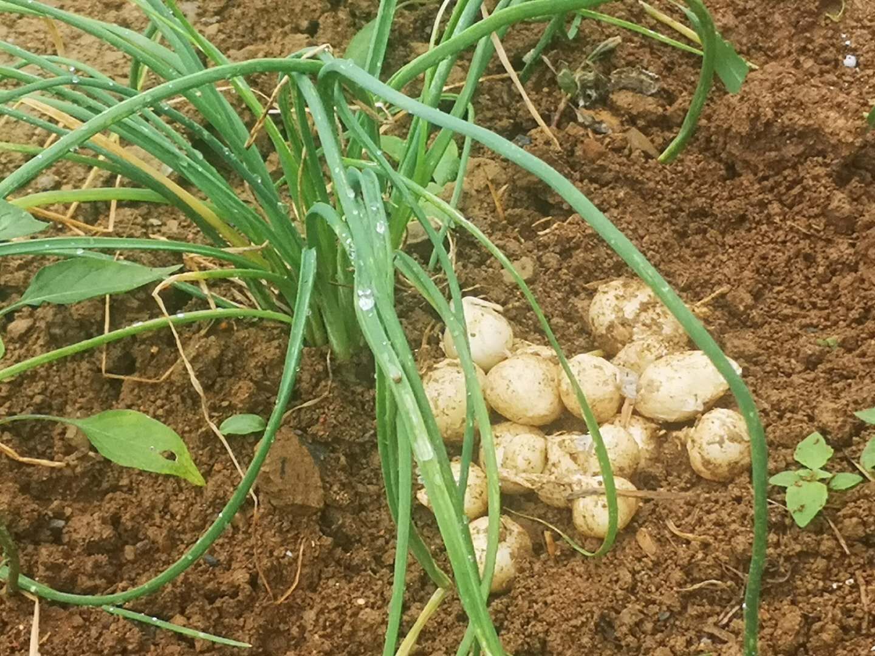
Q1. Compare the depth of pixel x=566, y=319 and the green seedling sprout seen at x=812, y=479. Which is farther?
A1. pixel x=566, y=319

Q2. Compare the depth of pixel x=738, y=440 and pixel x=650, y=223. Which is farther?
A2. pixel x=650, y=223

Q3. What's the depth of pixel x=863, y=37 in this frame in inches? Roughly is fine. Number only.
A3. 26

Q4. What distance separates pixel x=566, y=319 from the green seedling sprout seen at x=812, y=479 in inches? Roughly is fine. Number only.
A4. 6

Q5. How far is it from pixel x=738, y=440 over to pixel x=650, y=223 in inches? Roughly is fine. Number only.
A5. 5

